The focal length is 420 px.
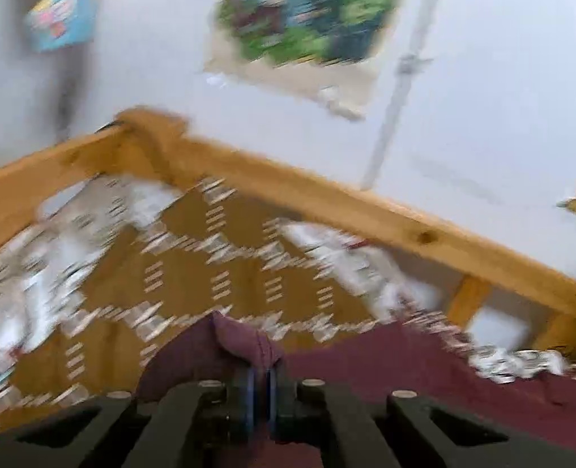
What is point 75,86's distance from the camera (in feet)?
2.171

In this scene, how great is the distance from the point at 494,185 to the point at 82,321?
584 mm

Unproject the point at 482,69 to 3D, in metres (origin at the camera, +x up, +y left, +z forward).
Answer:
(0.244, -0.286, 0.538)

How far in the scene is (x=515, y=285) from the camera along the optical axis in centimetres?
57.0

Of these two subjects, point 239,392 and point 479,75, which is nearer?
point 239,392

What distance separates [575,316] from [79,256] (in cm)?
71.1

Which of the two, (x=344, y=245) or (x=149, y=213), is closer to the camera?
(x=149, y=213)

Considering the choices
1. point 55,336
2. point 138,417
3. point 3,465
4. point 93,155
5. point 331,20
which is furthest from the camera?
point 331,20

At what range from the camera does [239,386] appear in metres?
0.105

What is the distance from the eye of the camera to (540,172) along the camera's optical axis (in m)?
0.569

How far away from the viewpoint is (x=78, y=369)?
0.908 ft

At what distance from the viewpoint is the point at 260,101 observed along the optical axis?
618mm

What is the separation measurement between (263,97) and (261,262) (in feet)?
0.949

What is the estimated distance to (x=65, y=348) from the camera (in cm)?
28.4

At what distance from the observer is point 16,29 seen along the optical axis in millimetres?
642

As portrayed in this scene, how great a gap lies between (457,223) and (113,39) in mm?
641

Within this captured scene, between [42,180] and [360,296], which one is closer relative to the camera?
[42,180]

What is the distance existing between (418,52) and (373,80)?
0.081 metres

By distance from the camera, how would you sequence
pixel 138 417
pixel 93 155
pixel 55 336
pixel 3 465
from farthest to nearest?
1. pixel 93 155
2. pixel 55 336
3. pixel 138 417
4. pixel 3 465

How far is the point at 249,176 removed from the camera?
0.594 metres

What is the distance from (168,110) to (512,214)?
22.74 inches

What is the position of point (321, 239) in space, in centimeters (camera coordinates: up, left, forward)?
(-0.7, -4.5, 56.5)

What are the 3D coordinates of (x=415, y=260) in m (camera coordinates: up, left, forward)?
(-0.038, -0.194, 0.620)
